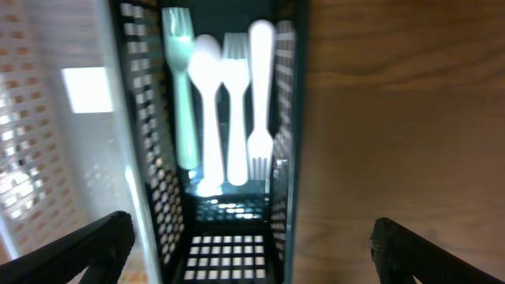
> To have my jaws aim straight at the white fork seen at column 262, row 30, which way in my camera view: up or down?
up
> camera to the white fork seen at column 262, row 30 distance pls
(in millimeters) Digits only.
229
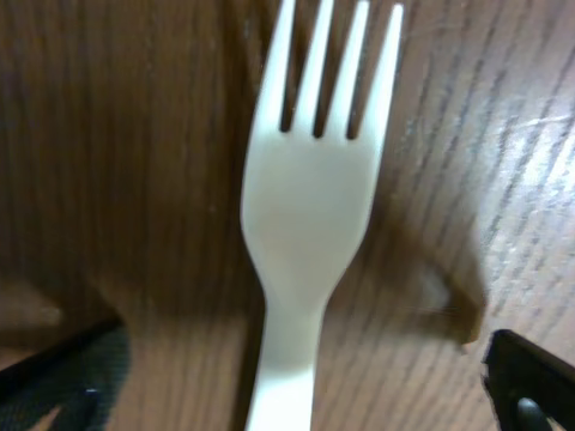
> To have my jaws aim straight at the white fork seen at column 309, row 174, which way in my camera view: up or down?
up
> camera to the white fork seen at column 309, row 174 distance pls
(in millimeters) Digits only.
80
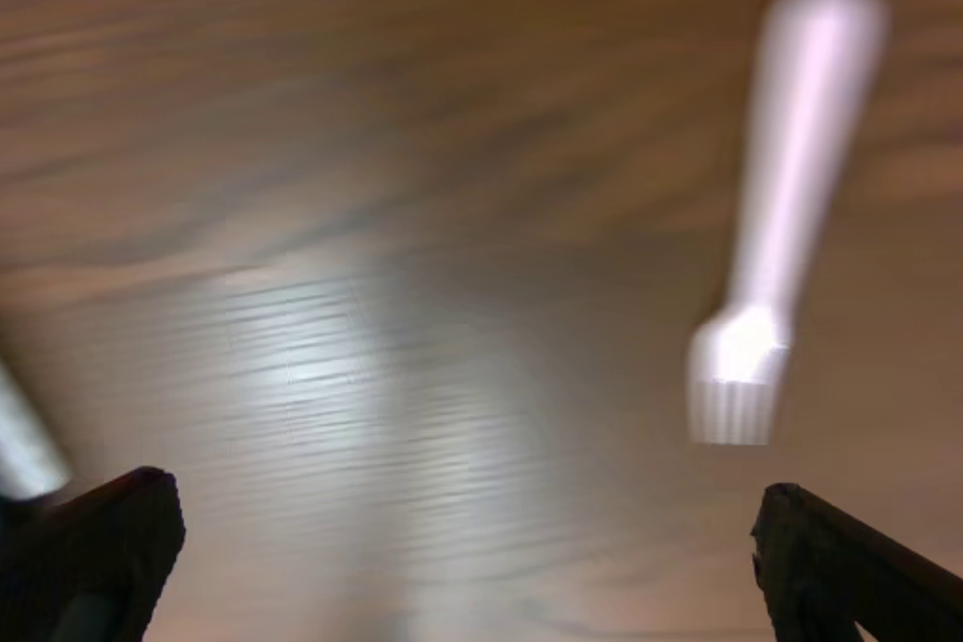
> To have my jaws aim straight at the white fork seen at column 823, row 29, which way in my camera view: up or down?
up
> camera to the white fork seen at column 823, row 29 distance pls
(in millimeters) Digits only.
181
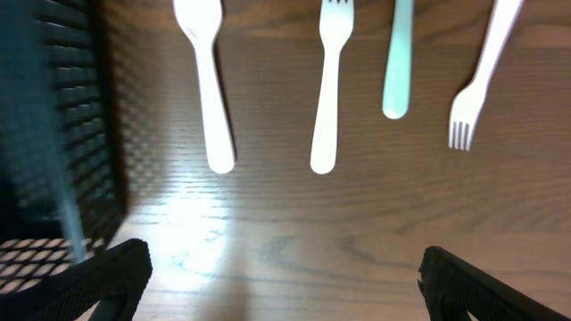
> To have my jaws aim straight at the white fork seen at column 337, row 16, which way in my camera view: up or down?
up
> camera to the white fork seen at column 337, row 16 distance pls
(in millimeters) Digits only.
221
